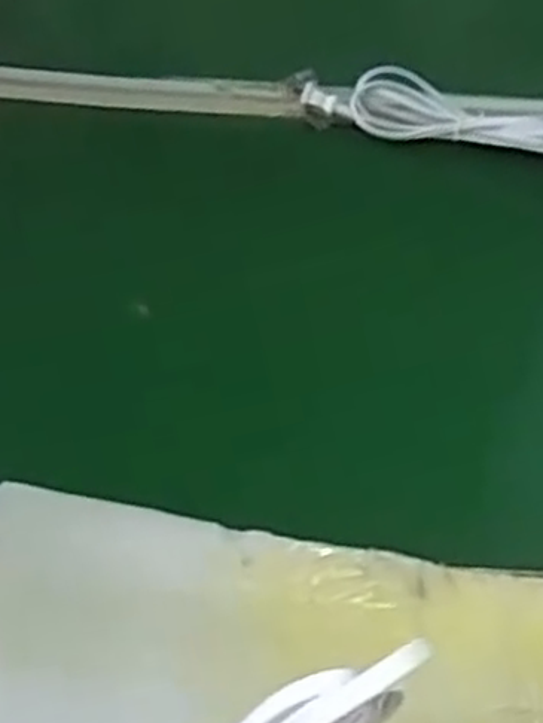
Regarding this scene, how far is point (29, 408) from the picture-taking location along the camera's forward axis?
0.809 m

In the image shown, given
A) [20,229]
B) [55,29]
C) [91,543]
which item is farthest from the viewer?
[55,29]

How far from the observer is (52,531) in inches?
20.54

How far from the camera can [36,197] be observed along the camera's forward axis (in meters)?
0.817

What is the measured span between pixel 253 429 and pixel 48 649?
39.7 centimetres

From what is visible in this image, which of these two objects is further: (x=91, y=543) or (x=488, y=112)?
(x=488, y=112)

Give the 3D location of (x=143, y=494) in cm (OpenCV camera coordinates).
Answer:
(-10.8, 11.2, 83.9)

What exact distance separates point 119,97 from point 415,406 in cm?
35.4

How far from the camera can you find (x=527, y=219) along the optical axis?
829mm

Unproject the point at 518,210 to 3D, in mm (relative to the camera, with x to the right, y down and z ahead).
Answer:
(196, -119, 830)

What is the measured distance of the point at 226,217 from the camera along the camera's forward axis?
0.858 metres

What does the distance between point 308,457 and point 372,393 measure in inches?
3.04

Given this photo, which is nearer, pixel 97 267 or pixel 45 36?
pixel 97 267

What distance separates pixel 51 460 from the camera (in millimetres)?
812

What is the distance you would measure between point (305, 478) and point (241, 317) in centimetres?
14.8

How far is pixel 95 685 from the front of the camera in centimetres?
49.1

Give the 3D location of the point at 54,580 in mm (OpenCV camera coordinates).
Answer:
(-112, 113, 507)

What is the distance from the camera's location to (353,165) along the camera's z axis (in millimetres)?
852

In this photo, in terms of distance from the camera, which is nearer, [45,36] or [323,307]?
[323,307]

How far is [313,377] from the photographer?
87.0 cm

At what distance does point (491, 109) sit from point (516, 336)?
180mm

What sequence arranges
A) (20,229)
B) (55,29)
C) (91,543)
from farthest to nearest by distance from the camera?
(55,29) → (20,229) → (91,543)

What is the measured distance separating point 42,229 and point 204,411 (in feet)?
0.660
